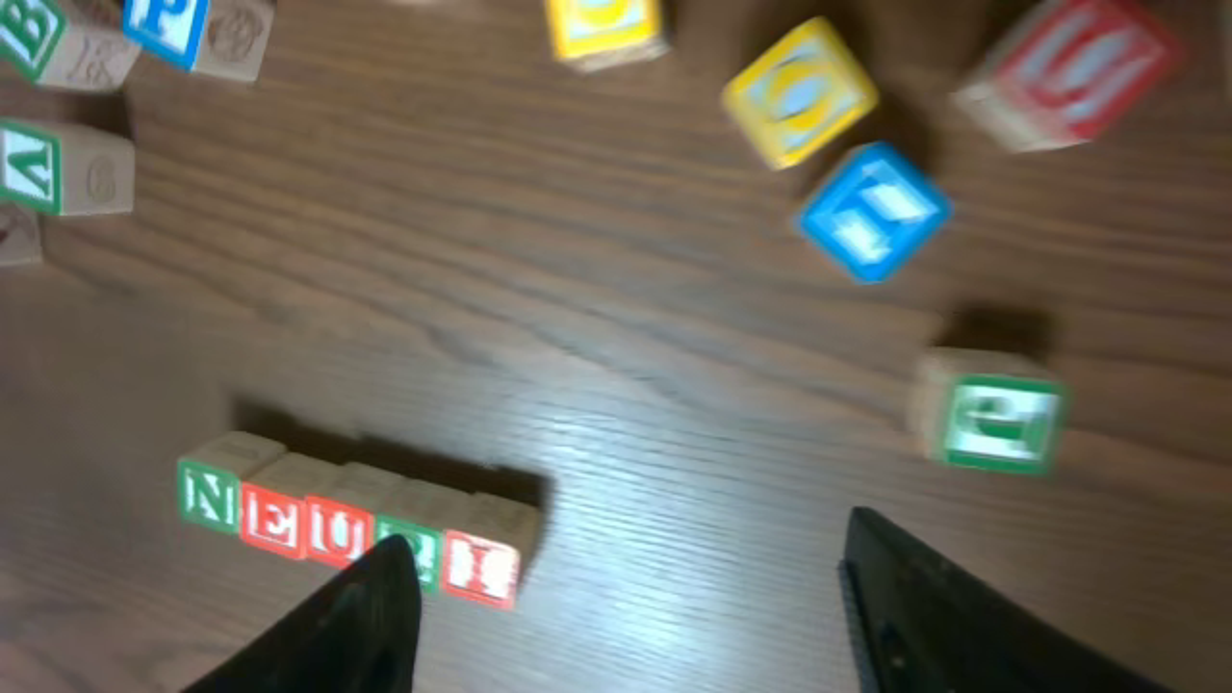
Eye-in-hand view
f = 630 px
What does the green block at (1003, 407) measure across? I need it in inches.
I'd estimate 1.3 in.

Is it the red-faced cube at (1088, 54) or the green block at (1003, 407) that's farther from the camera?
The green block is farther.

From where this photo was taken, how far away is the green-faced cube at (216, 468)? I need it in inches.
Around 10.1 in.

